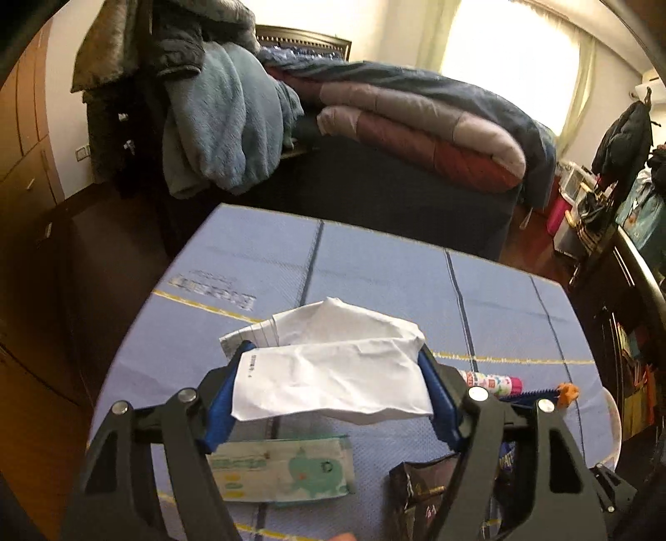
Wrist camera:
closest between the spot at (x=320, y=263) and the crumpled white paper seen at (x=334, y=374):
The crumpled white paper seen at (x=334, y=374).
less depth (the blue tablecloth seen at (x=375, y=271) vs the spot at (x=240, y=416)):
The spot at (x=240, y=416).
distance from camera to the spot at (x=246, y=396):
7 centimeters.
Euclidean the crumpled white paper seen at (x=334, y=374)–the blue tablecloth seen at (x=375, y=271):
19 centimeters.
